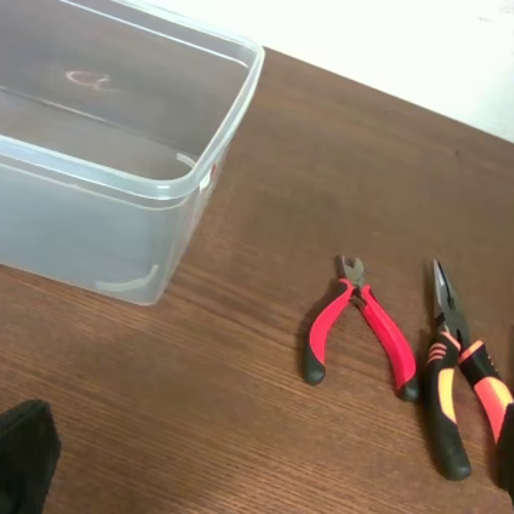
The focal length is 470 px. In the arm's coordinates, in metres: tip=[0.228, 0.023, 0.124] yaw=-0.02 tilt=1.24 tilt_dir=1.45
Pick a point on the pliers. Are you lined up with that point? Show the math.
Pliers: at (353, 291)
Where the gripper would land, going straight down: below the picture
Error right in the picture ≈ 0.089 m
Error up in the picture ≈ 0.164 m
Picture right, in the arm's axes = (cos(yaw), sin(yaw)) = (cos(-0.02), sin(-0.02)) = (1.000, -0.020)
Picture up, in the arm's axes = (-sin(yaw), cos(yaw)) = (0.020, 1.000)
Move = error right × picture right + error up × picture up = 0.089 × (1.000, -0.020) + 0.164 × (0.020, 1.000) = (0.092, 0.162) m
Goal = tip + move = (0.228, 0.023) + (0.092, 0.162) = (0.320, 0.185) m
Distance to move = √(0.092² + 0.162²) = 0.186 m
Lined up (within 0.02 m)? 0.186 ≥ 0.02, so no
